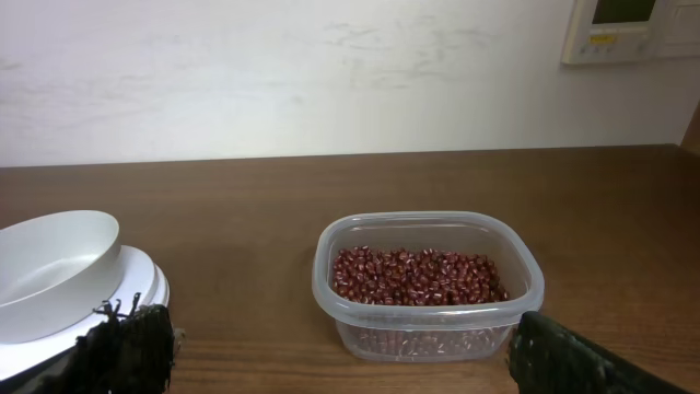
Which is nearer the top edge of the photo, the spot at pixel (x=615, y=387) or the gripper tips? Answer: the gripper tips
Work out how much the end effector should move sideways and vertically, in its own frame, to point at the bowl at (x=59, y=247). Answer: 0.264 meters left / 0.106 meters down
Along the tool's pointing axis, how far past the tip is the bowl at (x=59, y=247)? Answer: ~0.199 meters
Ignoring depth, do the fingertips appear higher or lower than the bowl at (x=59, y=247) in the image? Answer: lower
